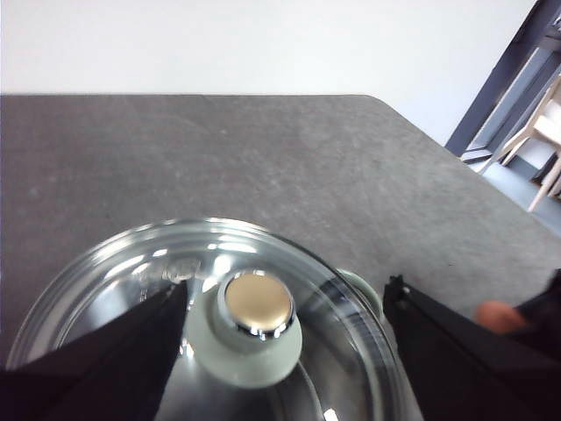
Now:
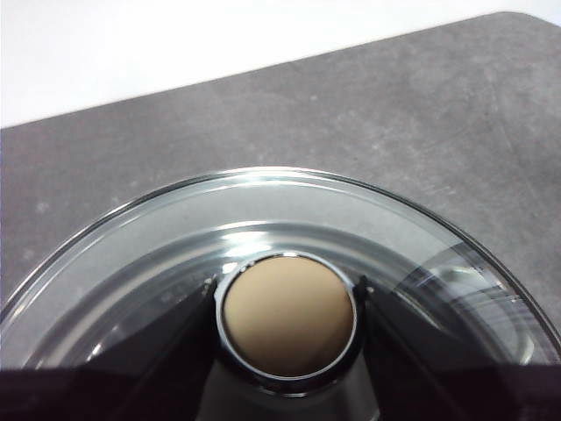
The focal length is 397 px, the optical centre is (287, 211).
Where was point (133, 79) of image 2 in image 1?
[49, 77]
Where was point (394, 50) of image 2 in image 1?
[288, 106]
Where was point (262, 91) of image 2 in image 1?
[178, 116]
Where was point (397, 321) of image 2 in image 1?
on the gripper
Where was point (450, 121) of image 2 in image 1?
[327, 172]
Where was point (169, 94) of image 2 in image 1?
[85, 99]
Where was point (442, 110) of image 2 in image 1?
[322, 162]
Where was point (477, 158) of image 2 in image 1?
[344, 203]
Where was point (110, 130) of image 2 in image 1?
[22, 122]
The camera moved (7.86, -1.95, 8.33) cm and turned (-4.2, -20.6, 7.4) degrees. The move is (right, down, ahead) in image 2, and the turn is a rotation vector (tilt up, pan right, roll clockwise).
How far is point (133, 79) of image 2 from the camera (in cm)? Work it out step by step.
Same point in image 1: (49, 77)
Lens distortion: small
Without the rotation = (49, 77) rotated by (4.2, 20.6, -7.4) degrees = (197, 84)
Disparity in x = 197 − 133 = 64 px
Pixels from centre = 197 − 287 = -90 px
Depth = (focal length × move right − pixels from centre × move ahead) ÷ disparity = (397 × 7.86 − (-90) × 8.33) ÷ 64 = (3120.42 − (-749.7)) ÷ 64 = 3870.12 ÷ 64 = 60.5 cm
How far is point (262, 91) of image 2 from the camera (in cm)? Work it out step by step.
Same point in image 1: (178, 116)
Lens distortion: small
Without the rotation = (178, 116) rotated by (4.2, 20.6, -7.4) degrees = (310, 94)
Disparity in x = 310 − 262 = 48 px
Pixels from centre = 310 − 287 = 23 px
Depth = (focal length × move right − pixels from centre × move ahead) ÷ disparity = (397 × 7.86 − 23 × 8.33) ÷ 48 = (3120.42 − 191.59) ÷ 48 = 2928.83 ÷ 48 = 61.0 cm
